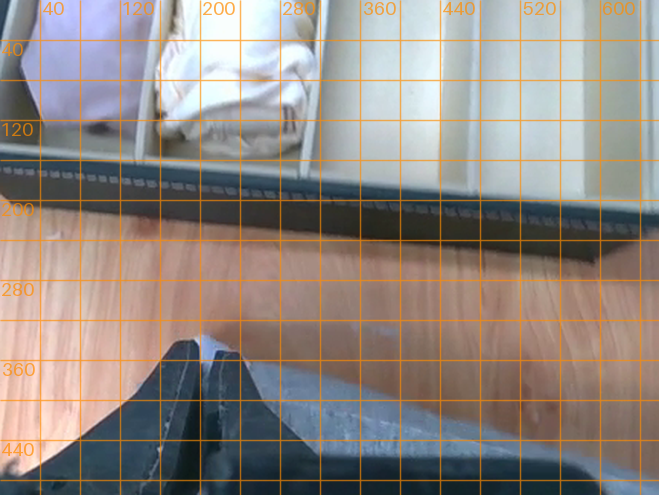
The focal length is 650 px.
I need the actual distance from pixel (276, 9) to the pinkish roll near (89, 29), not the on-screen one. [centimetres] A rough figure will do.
About 7 cm, straight-line.

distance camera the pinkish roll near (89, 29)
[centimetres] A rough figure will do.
25 cm or so.

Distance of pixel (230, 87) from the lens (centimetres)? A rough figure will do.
Maybe 22 cm.

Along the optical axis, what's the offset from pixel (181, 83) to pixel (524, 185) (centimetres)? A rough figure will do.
Pixel (524, 185) is farther by 5 cm.

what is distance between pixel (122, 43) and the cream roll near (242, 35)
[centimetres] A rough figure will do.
Approximately 6 cm.

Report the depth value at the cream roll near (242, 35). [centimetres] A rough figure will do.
Its depth is about 23 cm.

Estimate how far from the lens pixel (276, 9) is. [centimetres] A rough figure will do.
About 24 cm.

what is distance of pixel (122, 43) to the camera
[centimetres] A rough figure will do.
25 cm.

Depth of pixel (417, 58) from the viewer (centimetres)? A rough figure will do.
Roughly 30 cm from the viewpoint.

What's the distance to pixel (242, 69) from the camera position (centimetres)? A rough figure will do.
That's 22 cm.

